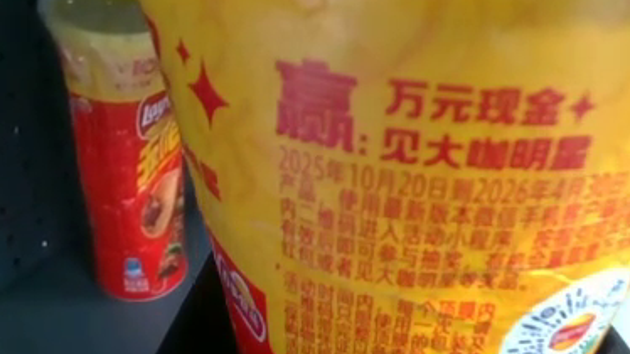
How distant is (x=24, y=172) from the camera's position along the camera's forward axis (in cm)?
34.6

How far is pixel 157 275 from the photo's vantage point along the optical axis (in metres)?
0.368

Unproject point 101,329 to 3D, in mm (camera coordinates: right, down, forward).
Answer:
(-142, 102, 363)

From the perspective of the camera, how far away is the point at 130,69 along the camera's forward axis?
0.275 metres

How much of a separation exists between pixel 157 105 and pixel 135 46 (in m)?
0.037

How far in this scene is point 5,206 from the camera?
341 mm

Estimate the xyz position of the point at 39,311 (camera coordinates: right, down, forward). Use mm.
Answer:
(-183, 89, 362)

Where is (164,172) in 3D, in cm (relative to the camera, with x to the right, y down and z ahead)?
(-8.9, -0.2, 33.0)

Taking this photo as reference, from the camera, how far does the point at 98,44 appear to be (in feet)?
0.873

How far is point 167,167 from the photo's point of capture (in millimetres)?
332

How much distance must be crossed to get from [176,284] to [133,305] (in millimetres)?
32

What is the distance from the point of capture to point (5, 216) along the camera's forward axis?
34.3 cm

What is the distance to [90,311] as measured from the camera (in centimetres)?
37.2

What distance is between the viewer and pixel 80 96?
0.287 metres
